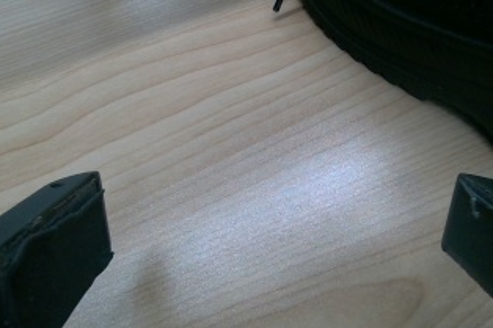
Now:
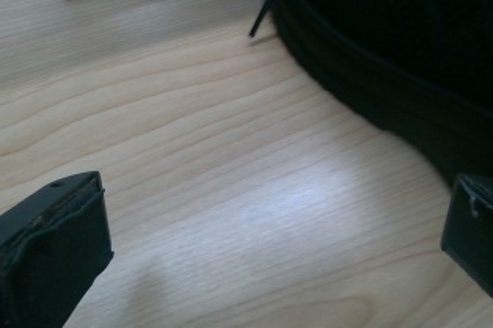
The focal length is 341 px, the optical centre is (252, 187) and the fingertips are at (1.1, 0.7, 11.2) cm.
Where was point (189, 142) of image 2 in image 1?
[217, 122]
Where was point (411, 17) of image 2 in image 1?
out of view
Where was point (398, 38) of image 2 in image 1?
out of view
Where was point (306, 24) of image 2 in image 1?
out of view
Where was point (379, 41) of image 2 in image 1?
[418, 1]
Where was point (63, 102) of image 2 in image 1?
[87, 89]
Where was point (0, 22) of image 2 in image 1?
[21, 13]
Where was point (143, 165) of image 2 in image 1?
[171, 148]
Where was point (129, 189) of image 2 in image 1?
[158, 173]
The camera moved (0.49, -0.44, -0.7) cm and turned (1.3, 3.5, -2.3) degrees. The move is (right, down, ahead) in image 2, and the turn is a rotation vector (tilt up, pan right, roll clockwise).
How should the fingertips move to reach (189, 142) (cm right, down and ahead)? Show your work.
Match in image 1: (217, 122)
Lens distortion: small
With the camera's turn undone = (217, 122) rotated by (-1.3, -3.5, 2.3) degrees = (198, 128)
Disparity in y = 128 - 142 = -14 px
Pixels from centre = 128 - 187 = -59 px
Depth = (focal length * move down - pixels from centre * move ahead) / disparity = (341 * (-0.44) - (-59) * (-0.7)) / (-14) = (-150.04 - 41.3) / (-14) = -191.34 / (-14) = 13.7 cm
Right of the camera = (x - centre x) * depth / focal length = (189 - 252) * 13.7 / 341 = -2.5 cm
Down from the camera = (y - centre y) * depth / focal length = (142 - 187) * 13.7 / 341 = -1.8 cm
From the fingertips = (right, down, depth) - fingertips = (-2.5, -1.8, 13.7) - (1.1, 0.7, 11.2) = (-3.6, -2.5, 2.5) cm
If I closed now, would that point be between the fingertips? no
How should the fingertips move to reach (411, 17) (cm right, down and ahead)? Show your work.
Match in image 1: out of view, so can't triangulate
Estimated depth ~ 11.8 cm
Right of the camera = (x - centre x) * depth / focal length = (411 - 252) * 11.8 / 341 = 5.5 cm
Down from the camera = (y - centre y) * depth / focal length = (17 - 187) * 11.8 / 341 = -5.9 cm
From the fingertips = (right, down, depth) - fingertips = (5.5, -5.9, 11.8) - (1.1, 0.7, 11.2) = (4.4, -6.6, 0.6) cm
If I closed now, would that point be between the fingertips? no
